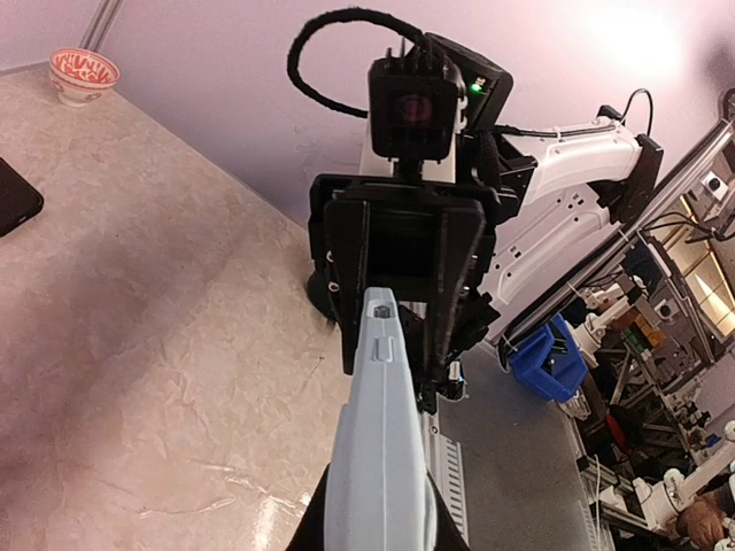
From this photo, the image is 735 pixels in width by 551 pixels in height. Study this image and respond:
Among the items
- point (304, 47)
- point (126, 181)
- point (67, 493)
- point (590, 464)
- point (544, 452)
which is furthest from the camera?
point (590, 464)

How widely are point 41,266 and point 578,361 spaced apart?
955 mm

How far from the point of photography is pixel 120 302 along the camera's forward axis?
1.045ft

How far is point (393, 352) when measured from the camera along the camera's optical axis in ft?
0.29

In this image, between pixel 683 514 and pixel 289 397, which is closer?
pixel 289 397

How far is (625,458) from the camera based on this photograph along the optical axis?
2.46 m

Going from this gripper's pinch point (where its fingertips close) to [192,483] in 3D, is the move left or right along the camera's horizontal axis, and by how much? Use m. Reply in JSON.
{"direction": "left", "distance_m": 0.132}

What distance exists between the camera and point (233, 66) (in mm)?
589

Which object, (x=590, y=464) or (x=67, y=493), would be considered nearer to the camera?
(x=67, y=493)

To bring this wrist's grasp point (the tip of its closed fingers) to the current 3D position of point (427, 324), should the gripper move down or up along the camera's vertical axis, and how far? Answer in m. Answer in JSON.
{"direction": "up", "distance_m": 0.031}

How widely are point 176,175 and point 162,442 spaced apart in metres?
0.38

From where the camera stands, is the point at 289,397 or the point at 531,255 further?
the point at 531,255

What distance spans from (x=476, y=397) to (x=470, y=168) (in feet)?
1.50

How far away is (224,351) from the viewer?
36.8cm

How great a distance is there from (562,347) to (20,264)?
930 mm

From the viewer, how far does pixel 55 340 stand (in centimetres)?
24.9

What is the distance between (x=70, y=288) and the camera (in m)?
0.29

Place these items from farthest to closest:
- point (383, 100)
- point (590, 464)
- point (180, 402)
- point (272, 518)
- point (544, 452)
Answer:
point (590, 464) → point (544, 452) → point (180, 402) → point (272, 518) → point (383, 100)

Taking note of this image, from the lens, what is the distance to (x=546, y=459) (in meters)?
0.63

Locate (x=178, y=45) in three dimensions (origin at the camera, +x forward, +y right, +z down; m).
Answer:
(0.571, -0.329, -0.400)

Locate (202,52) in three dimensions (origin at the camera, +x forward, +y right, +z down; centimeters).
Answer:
(57.7, -28.2, -38.1)

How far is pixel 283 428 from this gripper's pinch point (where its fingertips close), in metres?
0.28

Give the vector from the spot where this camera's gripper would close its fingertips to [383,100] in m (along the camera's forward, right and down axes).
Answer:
(0.055, 0.004, -0.120)

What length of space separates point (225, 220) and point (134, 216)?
135 millimetres

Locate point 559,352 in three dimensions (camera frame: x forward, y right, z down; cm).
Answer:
(81.4, 41.9, 16.8)

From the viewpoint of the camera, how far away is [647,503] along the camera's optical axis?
70.5 cm

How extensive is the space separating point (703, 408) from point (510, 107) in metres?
3.60
